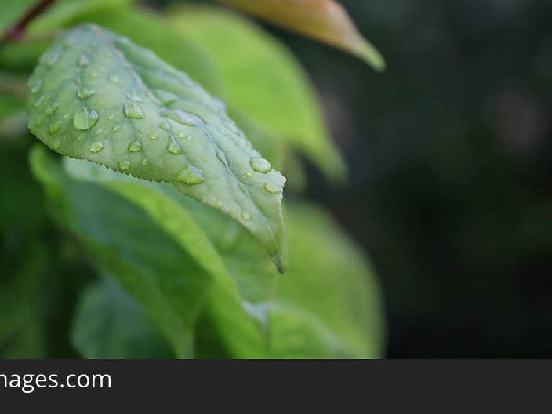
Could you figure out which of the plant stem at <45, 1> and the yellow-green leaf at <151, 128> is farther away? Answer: The plant stem.
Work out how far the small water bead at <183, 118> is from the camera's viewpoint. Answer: 182 mm.
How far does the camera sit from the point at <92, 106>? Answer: 184 mm.
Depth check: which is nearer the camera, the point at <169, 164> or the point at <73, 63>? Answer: The point at <169, 164>.
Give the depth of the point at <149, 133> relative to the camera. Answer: 176 mm.
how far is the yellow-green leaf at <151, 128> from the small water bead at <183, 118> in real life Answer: 7 mm.
